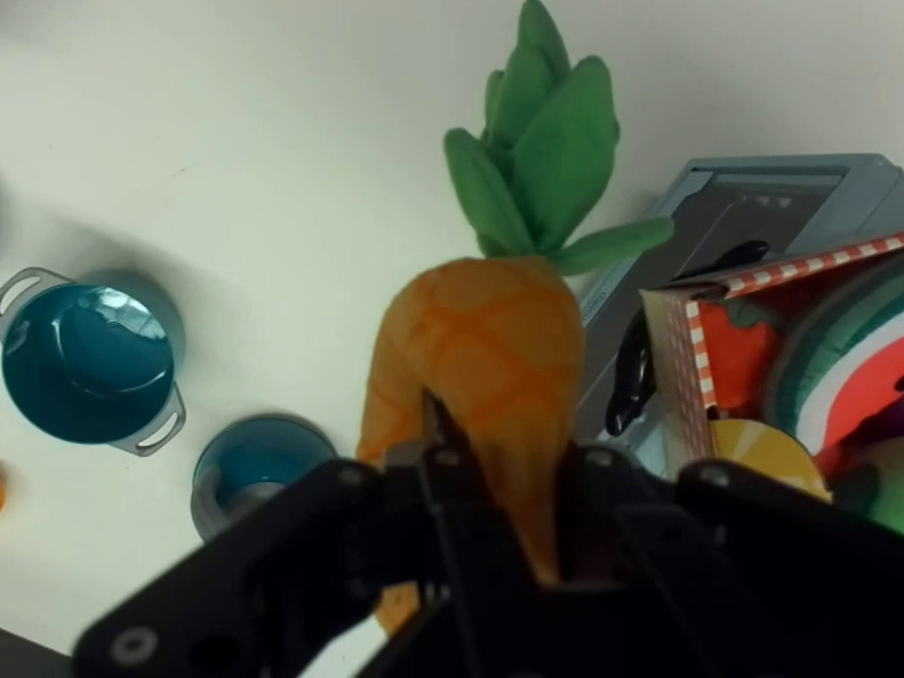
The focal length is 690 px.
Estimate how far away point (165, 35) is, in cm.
48.7
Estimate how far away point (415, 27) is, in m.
0.506
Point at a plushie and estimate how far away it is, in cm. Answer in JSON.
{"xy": [482, 332], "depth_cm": 14.9}
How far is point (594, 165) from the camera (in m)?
0.185
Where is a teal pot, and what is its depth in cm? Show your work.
Location: (88, 330)
Endpoints: (83, 442), (89, 274)
Span in pixels = √((89 - 83)² + (442 - 274)²) = 168 px
Actual span ≈ 11.9 cm
Distance = focal length · actual span / span in pixels = 690 · 11.9 / 168 = 48.9 cm
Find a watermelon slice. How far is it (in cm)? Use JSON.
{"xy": [866, 345], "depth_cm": 28.1}
